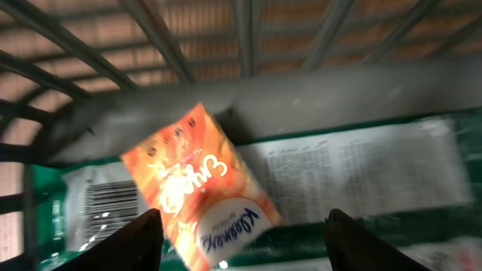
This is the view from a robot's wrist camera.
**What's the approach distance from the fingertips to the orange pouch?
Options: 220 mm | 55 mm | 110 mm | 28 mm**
28 mm

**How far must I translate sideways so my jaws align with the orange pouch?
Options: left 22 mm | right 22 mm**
left 22 mm

